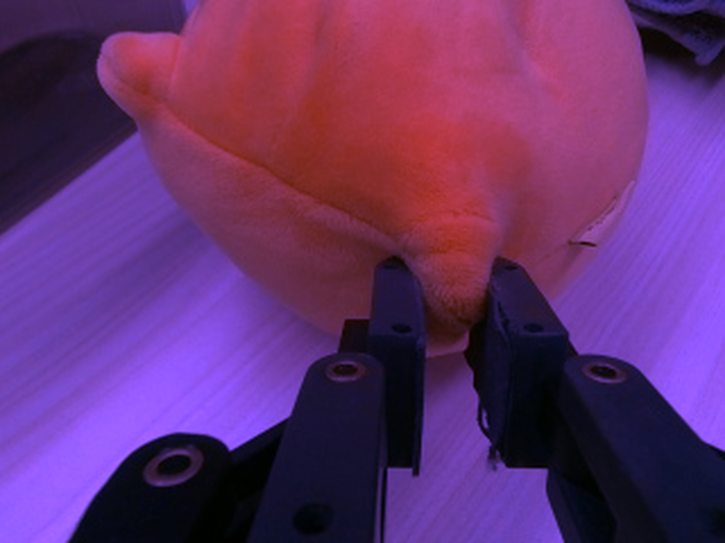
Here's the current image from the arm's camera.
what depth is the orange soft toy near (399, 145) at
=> Approximately 3.6 inches
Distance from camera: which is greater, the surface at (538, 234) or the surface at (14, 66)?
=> The surface at (14, 66)
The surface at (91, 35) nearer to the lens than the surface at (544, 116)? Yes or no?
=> No
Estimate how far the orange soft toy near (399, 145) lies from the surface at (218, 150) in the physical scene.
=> Approximately 1.7 inches
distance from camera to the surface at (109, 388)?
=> Approximately 6.3 inches
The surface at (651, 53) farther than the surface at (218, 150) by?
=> Approximately 6.0 inches
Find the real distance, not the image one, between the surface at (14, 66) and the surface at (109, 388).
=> Approximately 8.7 inches
